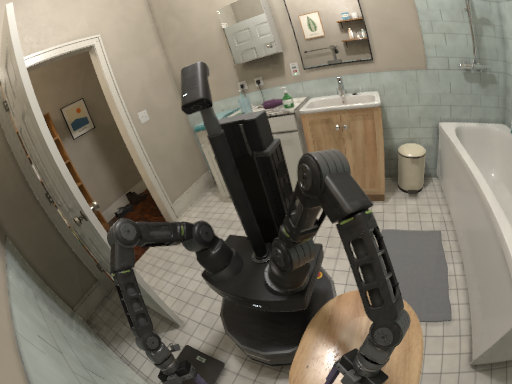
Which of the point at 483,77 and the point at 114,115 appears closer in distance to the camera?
the point at 483,77

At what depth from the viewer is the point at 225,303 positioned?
112.0 cm

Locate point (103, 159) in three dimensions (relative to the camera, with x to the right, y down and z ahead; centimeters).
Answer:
(-226.6, -48.3, 296.8)

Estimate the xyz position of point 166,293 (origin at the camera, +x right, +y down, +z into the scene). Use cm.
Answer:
(-68.6, 77.7, 159.8)

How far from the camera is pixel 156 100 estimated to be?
2220 mm

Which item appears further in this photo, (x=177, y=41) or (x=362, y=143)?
(x=177, y=41)

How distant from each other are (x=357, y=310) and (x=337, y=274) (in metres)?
0.693

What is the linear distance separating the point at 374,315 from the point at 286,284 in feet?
1.292

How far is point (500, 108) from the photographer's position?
111.5 cm

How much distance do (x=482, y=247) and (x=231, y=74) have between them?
7.830 feet

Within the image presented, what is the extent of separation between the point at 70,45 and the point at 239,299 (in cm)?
229.7

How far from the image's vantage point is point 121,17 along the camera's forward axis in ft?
5.452

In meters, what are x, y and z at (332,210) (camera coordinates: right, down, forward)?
(0.139, 0.034, 0.412)

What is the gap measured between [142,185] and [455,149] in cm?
404.3

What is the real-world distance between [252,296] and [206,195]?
212.2 cm

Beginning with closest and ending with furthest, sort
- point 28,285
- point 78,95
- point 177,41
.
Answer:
point 28,285 → point 177,41 → point 78,95

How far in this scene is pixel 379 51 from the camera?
144.3 cm

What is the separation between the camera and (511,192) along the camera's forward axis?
3.388 ft

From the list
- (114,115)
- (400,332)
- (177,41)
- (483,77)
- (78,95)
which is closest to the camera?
(400,332)

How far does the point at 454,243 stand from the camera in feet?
3.814

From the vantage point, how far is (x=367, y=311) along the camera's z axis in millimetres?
344

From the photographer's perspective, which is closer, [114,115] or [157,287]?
[157,287]

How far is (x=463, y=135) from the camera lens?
1.366 m
